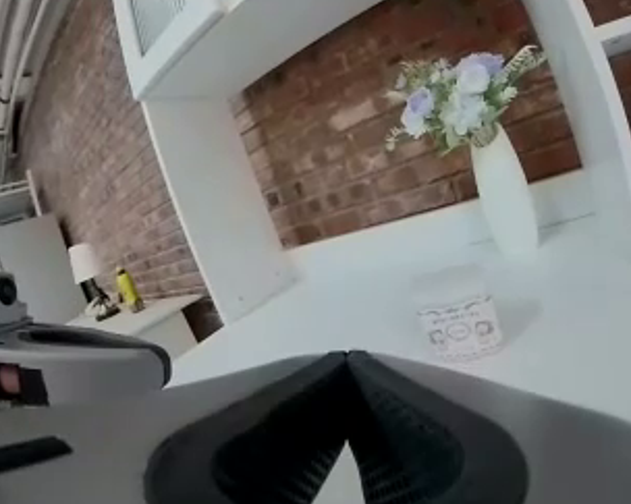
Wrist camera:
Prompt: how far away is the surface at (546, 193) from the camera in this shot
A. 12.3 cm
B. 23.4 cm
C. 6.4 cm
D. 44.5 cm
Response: D.

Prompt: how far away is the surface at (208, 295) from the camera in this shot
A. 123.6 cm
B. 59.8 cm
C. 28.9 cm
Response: A.

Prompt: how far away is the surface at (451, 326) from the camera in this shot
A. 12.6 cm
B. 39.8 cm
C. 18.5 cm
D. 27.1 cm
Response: D.

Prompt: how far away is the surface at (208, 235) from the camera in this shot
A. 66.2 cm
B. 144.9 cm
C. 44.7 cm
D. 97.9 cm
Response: A.

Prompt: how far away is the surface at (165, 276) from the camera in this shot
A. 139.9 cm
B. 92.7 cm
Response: A.

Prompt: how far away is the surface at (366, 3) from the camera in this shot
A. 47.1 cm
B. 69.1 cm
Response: A.

